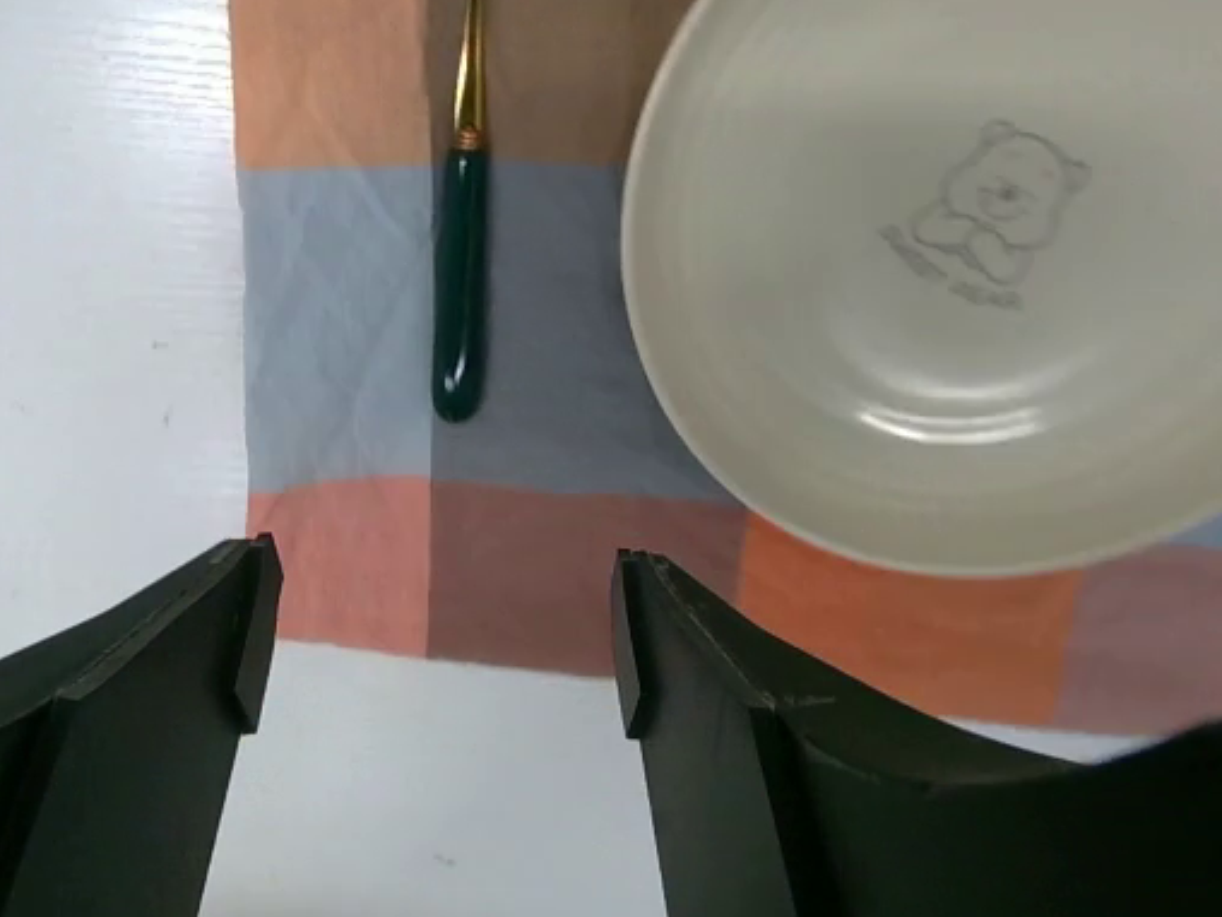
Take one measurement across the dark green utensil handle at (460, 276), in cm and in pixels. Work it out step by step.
Physical span ≈ 8.1 cm
Opposite edges: (460, 150), (460, 419)
Apparent span = 419 − 150 = 269 px
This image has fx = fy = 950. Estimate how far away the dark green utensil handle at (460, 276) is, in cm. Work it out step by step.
Depth = focal length × physical span / apparent span = 950 × 8.1 / 269 = 28.6 cm
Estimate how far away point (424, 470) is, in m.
0.31
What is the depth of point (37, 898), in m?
0.08
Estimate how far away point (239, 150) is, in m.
0.26
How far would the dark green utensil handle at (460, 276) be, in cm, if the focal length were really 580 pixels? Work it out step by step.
Depth = focal length × physical span / apparent span = 580 × 8.1 / 269 = 17.5 cm
